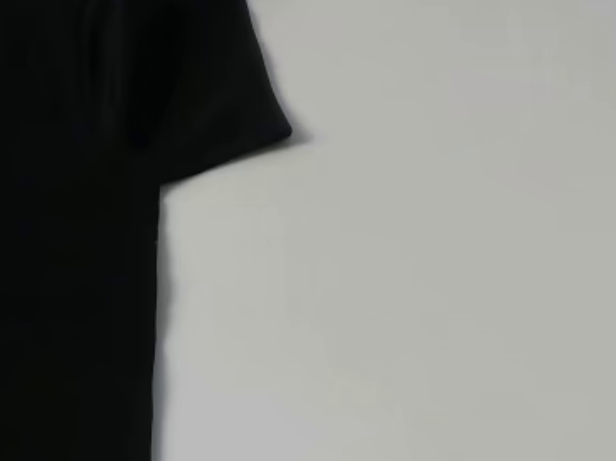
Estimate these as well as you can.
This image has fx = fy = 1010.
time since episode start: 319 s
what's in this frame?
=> Part of a black short-sleeved garment, laid flat on a plain light grey surface.
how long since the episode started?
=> It's been 319 s since the episode started.
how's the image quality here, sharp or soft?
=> a bit soft, little fine detail
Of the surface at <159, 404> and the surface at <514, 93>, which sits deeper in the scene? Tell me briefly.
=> I think the surface at <514, 93>.
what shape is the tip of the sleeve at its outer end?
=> a pointed corner
